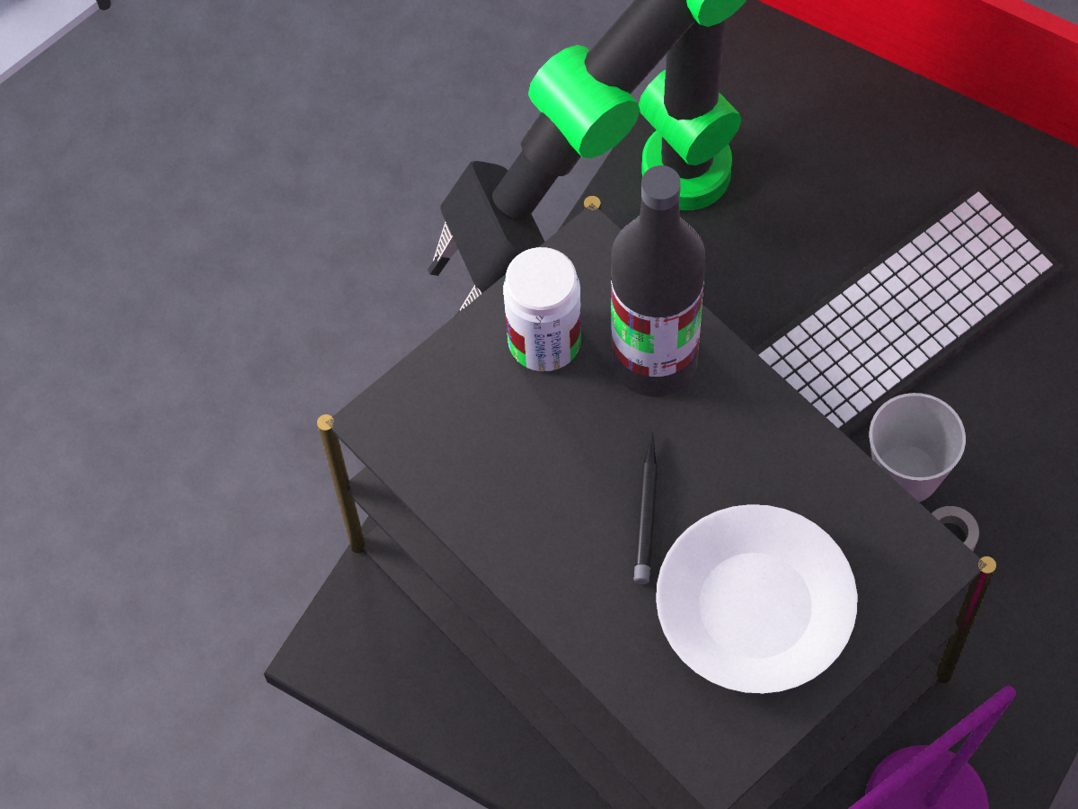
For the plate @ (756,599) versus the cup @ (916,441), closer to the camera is the plate.
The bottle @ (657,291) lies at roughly 6.1ft from the camera.
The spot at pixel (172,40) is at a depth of 11.0ft.
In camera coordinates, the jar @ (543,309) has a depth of 6.4ft.
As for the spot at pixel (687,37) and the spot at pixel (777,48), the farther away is the spot at pixel (777,48).
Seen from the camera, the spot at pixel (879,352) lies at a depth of 7.8ft.
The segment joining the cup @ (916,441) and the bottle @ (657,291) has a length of 1.8ft.
